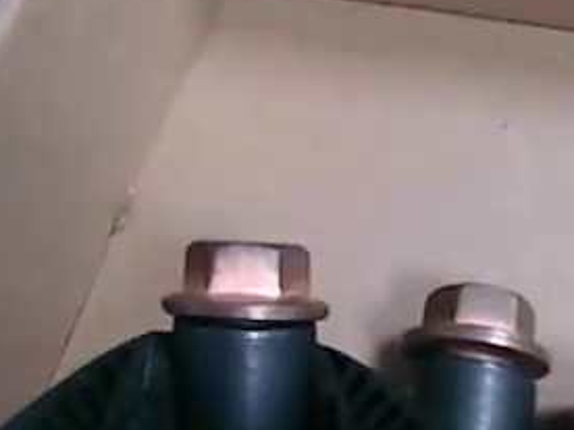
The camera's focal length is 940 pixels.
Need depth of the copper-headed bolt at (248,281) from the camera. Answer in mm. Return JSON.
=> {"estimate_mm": 120}
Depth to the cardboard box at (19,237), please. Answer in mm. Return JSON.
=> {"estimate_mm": 135}
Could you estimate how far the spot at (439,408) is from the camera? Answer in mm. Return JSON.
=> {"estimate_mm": 126}
